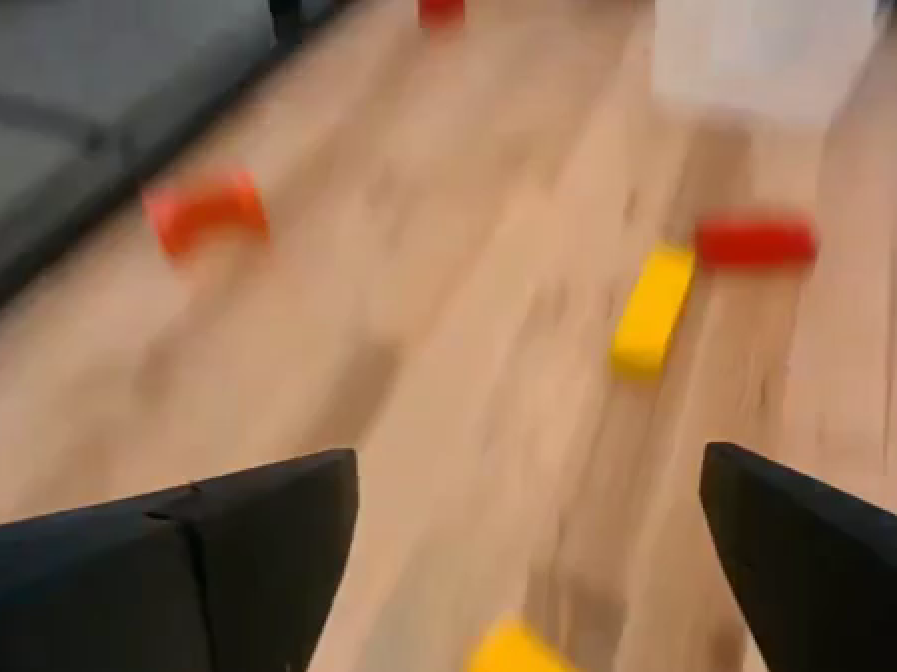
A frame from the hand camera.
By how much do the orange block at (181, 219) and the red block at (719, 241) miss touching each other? 25.5 centimetres.
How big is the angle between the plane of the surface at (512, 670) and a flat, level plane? 2°.
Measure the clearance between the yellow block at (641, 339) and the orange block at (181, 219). 21.9 centimetres.
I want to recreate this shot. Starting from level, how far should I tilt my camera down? 51°.
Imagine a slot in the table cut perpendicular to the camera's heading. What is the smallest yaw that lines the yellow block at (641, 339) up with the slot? 65°.
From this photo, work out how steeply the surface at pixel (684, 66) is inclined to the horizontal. 88°.
